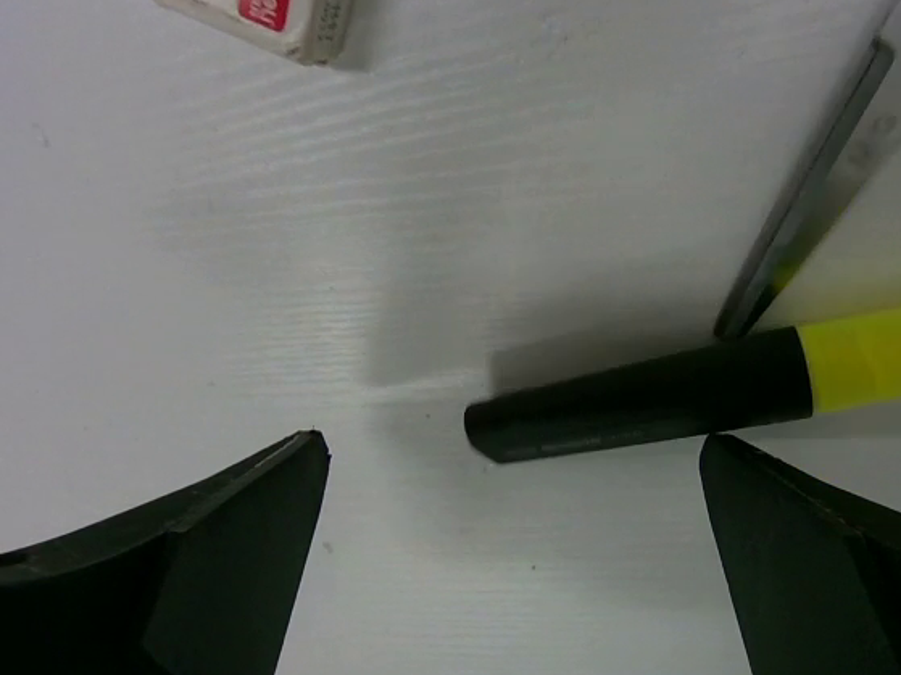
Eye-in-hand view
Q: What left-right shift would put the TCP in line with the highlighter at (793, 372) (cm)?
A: Approximately 5.5cm right.
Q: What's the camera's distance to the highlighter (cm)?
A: The highlighter sits about 12.2cm away.
